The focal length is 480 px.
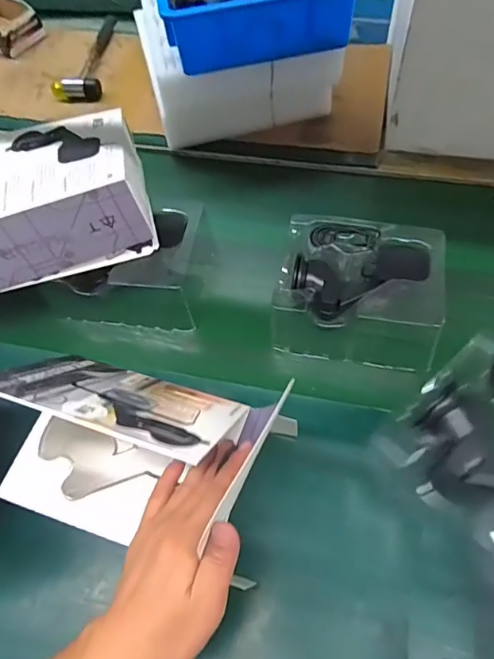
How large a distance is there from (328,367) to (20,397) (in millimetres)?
362

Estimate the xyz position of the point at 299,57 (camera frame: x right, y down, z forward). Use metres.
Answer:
(0.078, -0.406, 0.720)

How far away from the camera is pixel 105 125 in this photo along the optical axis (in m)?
0.580

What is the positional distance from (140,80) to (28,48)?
29.3 centimetres

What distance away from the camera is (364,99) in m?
0.862

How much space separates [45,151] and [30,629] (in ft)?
1.656

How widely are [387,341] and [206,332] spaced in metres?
0.237

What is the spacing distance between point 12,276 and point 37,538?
0.960 feet

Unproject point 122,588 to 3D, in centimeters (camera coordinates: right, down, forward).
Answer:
(-9.2, 19.3, 35.8)

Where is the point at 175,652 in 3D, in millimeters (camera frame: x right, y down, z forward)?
(-48, 217, 323)

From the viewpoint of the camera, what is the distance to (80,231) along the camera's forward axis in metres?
0.546

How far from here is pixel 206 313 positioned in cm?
65.0

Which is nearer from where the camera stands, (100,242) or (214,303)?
(100,242)

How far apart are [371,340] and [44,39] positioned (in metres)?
0.979

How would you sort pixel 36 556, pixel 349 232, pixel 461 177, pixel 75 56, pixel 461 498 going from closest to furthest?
pixel 461 498 < pixel 36 556 < pixel 349 232 < pixel 461 177 < pixel 75 56

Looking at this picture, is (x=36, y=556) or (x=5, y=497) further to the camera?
(x=36, y=556)

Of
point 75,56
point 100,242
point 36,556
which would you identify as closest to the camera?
point 36,556

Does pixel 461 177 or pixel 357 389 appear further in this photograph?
pixel 461 177

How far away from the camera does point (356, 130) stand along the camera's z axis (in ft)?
2.654

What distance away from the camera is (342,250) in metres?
0.597

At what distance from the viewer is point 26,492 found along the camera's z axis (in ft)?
1.430

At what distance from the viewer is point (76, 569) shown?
485 mm

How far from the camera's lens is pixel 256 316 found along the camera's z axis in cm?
64.4
